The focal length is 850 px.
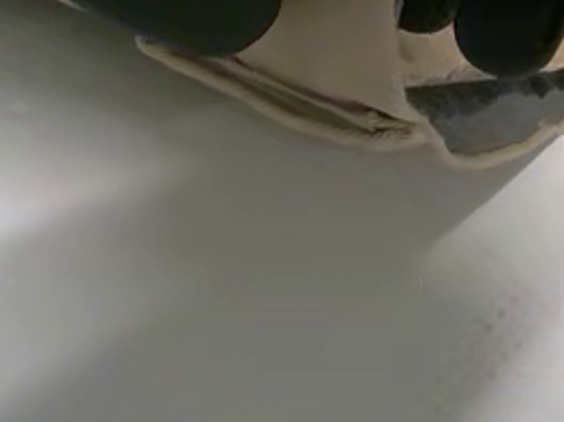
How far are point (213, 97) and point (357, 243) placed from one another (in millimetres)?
52

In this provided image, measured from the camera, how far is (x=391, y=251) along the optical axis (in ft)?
0.649

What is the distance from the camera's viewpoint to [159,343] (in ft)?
0.537

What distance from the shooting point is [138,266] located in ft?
0.568

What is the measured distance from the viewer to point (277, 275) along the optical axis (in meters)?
0.183

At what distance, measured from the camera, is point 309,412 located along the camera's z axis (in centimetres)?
16.4

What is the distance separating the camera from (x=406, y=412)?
17.1 centimetres

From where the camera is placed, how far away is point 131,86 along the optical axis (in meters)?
0.204

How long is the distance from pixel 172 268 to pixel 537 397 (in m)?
0.082

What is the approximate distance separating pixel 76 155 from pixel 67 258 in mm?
27

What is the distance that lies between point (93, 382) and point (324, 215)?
0.219ft

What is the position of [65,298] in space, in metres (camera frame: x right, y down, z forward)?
(-0.039, 0.015, 0.164)

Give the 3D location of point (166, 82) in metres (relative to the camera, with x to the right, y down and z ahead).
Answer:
(-0.028, -0.032, 0.210)

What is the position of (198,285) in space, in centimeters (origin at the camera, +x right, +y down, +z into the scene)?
(-1.6, 1.4, 17.4)

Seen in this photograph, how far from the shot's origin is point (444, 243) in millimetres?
207

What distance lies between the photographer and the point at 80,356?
15.7cm
